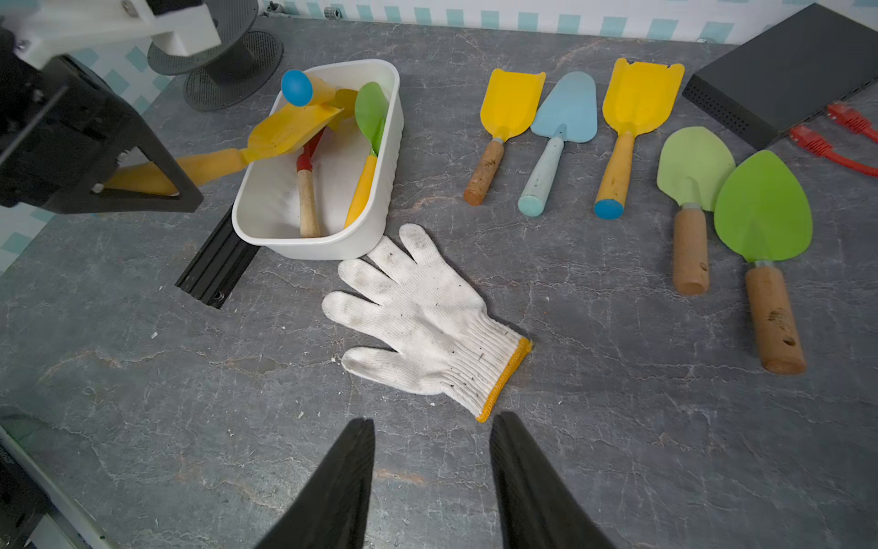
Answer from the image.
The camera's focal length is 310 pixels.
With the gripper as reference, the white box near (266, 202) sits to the left.
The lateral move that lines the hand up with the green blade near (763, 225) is thirty-one centimetres to the right.
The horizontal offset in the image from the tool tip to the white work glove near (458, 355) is two centimetres to the right.
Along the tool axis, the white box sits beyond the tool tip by thirty centimetres.
